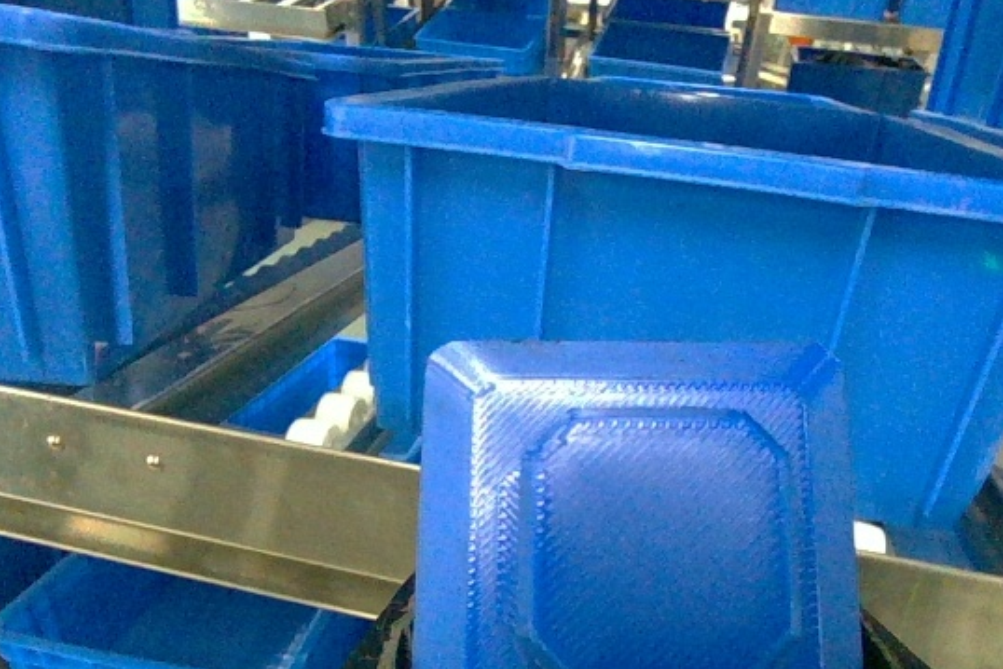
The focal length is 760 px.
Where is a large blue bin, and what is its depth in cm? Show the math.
Location: (120, 163)
Opposite edges: (105, 371), (119, 26)
Apparent size = √((119 − 105)² + (371 − 26)²) = 345 px
Physical size ≈ 16.5 cm
Depth = focal length × physical size / apparent size = 760 × 16.5 / 345 = 36.3 cm
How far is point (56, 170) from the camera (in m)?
0.337
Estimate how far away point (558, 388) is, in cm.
7.2
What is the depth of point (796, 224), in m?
0.314
